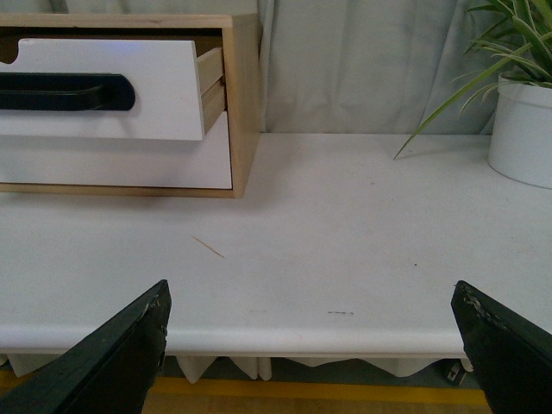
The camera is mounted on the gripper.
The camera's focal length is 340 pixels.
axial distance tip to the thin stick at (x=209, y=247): 21.3 cm
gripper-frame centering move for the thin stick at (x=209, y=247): left 7.8 cm, then down 14.0 cm
